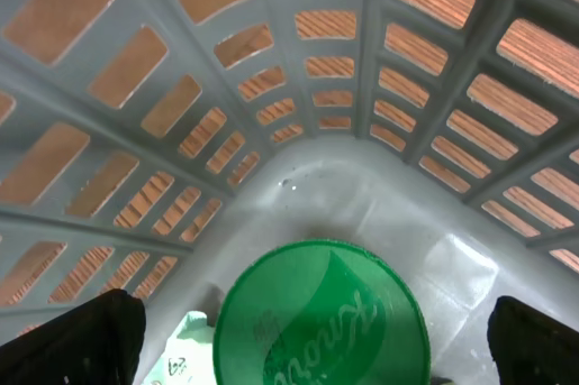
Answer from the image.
Along the gripper's pointing direction, how far is the fingertip plane from the green lid? Use cm.
Approx. 1 cm
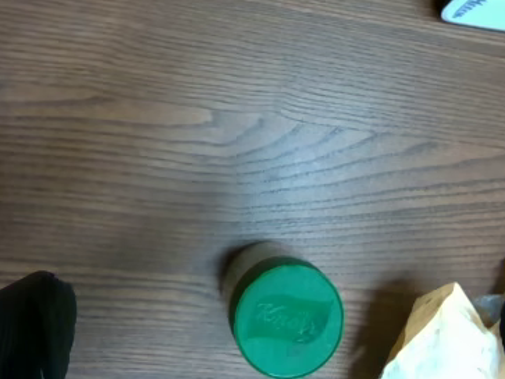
Along the gripper's pointing direction, how far is the fingertip plane from the green lid? Use cm.
Approx. 12 cm
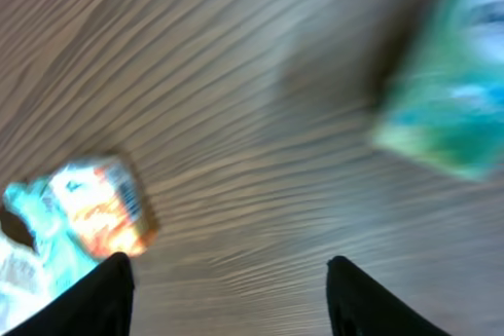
Along the gripper's pointing direction, how far is the fingertip plane from the teal pack @ (481, 78)? Use cm.
Approx. 6 cm
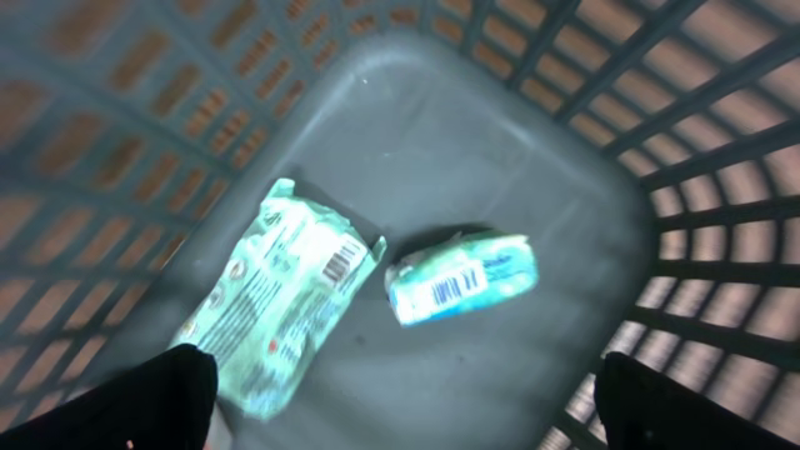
Along the gripper's pointing direction, how far is the fingertip plane from the teal pack @ (459, 276)? Use cm.
Approx. 10 cm
